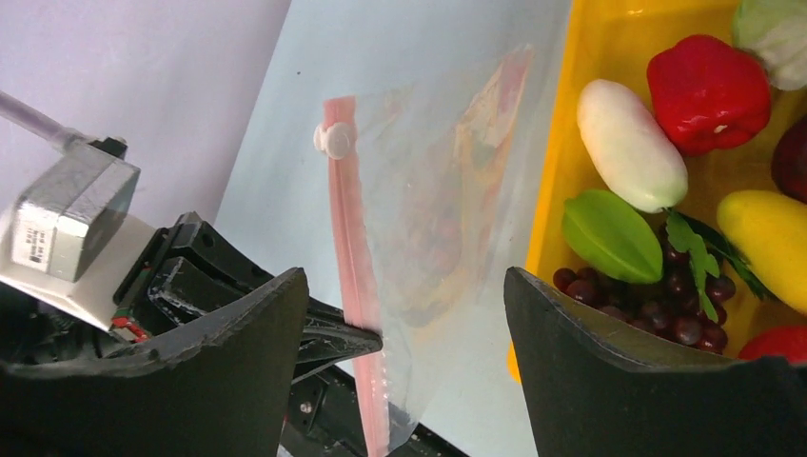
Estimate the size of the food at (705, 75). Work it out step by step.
Actual size ≈ 9.1 cm
Endpoints: (695, 35), (724, 149)
Size in the image = sqrt((724 - 695)^2 + (149 - 35)^2) = 118 px
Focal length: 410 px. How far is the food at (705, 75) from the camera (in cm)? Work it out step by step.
Distance = focal length * actual size / size in the image = 410 * 9.1 / 118 = 31.6 cm
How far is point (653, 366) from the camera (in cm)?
6.3
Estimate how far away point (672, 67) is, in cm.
31.9
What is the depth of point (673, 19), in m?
0.374
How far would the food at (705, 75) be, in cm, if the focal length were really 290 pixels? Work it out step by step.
Distance = focal length * actual size / size in the image = 290 * 9.1 / 118 = 22.4 cm
